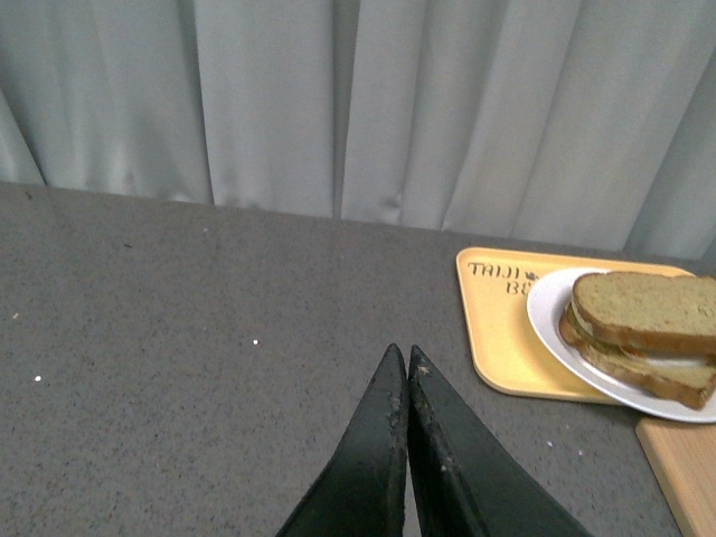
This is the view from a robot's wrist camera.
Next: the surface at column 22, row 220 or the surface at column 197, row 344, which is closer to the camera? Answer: The surface at column 197, row 344.
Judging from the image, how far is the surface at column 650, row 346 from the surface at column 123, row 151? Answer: 26.3 inches.
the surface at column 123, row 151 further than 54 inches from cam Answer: No.
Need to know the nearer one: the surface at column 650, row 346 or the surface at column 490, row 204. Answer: The surface at column 650, row 346.
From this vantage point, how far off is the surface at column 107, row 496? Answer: 12.2 inches.
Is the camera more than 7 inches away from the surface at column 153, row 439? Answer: Yes.
